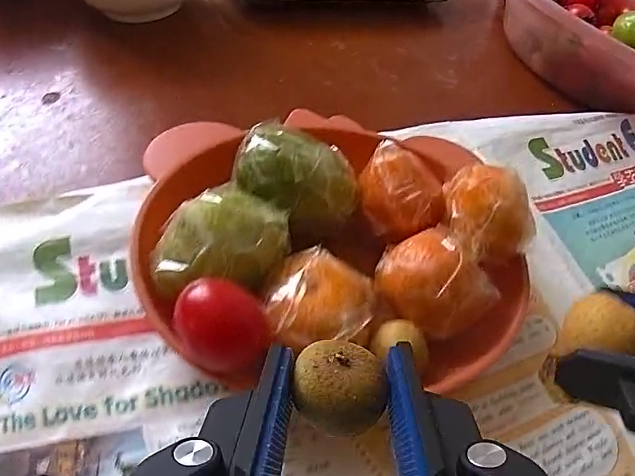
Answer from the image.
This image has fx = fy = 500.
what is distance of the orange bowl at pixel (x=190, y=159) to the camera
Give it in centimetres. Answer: I'd estimate 20.4 centimetres.
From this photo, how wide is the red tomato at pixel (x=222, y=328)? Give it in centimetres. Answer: 2.8 centimetres, roughly.
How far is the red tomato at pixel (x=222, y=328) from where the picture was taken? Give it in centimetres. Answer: Its depth is about 14.1 centimetres.
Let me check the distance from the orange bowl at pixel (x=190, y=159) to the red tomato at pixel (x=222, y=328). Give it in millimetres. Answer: Best guess: 92 millimetres.
